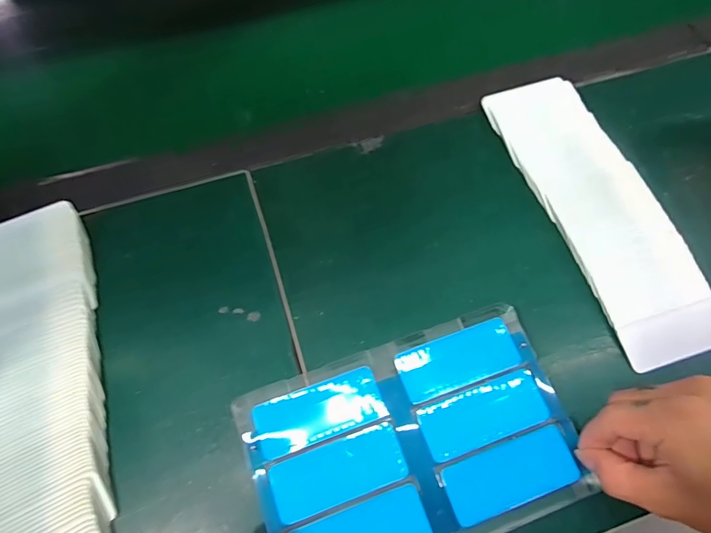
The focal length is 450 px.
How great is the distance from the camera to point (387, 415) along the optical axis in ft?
0.921

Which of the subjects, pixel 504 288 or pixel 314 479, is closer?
pixel 314 479

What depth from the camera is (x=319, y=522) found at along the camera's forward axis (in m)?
0.261

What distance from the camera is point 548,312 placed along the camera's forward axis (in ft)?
1.068

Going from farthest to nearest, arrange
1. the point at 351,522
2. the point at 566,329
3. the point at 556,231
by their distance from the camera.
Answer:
the point at 556,231 > the point at 566,329 > the point at 351,522

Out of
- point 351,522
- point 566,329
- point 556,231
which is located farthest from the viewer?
point 556,231

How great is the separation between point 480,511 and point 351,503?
0.080m

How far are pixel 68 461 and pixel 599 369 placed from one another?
0.359 meters

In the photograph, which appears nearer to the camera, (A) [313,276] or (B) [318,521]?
(B) [318,521]

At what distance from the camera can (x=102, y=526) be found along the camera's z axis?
273mm

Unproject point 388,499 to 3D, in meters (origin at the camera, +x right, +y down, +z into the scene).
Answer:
(0.021, 0.144, 0.264)

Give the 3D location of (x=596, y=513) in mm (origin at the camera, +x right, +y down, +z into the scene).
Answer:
(152, 155, 261)

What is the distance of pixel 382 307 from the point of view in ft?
1.115

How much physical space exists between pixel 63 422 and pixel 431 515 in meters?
0.247

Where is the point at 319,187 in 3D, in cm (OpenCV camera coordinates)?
(-3.0, -6.7, 39.3)

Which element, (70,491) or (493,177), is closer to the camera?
(70,491)

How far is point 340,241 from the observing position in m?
0.369

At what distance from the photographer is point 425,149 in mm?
391

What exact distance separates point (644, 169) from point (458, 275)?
0.630 feet

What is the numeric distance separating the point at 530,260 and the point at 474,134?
4.89 inches

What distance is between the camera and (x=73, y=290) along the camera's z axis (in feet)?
1.128

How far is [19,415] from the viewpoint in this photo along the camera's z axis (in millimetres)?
306

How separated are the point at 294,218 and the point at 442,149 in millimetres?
138
